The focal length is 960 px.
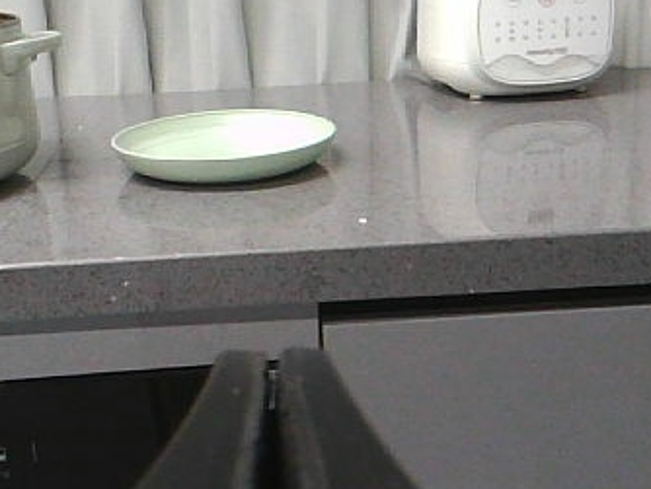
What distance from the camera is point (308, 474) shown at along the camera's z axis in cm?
9.0

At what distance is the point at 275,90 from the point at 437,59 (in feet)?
0.695

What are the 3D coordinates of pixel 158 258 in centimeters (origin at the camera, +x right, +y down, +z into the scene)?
(-10.8, 0.9, 62.6)

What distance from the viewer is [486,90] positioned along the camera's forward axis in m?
1.071

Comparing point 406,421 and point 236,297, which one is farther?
point 406,421

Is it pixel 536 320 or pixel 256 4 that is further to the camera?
pixel 256 4

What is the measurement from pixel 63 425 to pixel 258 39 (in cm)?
68.1

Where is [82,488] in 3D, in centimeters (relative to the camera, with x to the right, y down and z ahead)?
(-17.1, 17.1, 69.2)

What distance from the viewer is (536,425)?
70.3 cm

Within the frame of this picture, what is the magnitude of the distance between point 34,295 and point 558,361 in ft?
1.168

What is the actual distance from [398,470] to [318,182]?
0.694 metres

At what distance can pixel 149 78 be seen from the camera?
1.215 m

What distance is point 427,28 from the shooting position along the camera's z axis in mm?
1118

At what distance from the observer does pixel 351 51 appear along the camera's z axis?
1227mm

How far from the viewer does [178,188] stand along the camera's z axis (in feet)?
2.557

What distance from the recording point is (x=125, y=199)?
74.9 centimetres

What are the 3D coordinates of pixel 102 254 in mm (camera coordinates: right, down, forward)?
(-147, 7, 637)

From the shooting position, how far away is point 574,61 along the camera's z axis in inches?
41.27

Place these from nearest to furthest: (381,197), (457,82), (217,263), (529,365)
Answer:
(217,263), (529,365), (381,197), (457,82)

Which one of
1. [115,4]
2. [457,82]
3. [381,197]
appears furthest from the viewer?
[115,4]

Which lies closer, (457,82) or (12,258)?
(12,258)

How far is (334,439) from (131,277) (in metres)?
0.546

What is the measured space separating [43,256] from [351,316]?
0.688 feet
